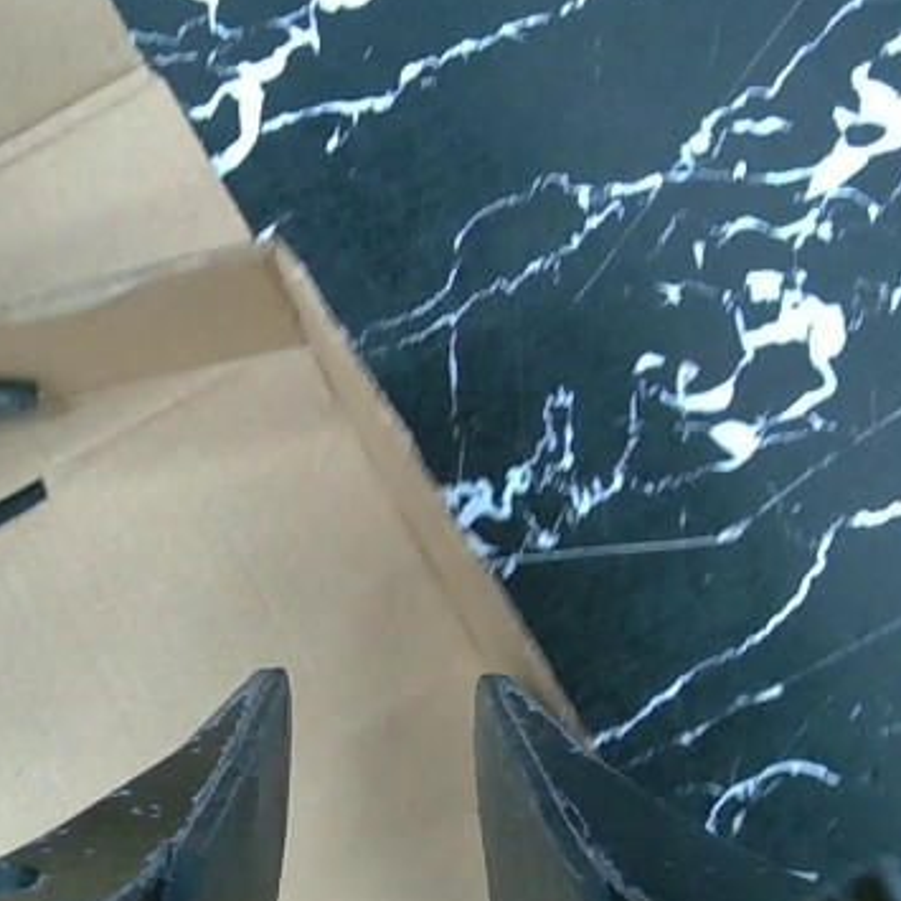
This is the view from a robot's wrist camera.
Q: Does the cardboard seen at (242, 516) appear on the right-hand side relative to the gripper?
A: No.
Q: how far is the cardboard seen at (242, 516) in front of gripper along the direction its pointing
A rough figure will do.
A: Around 6 cm to go.
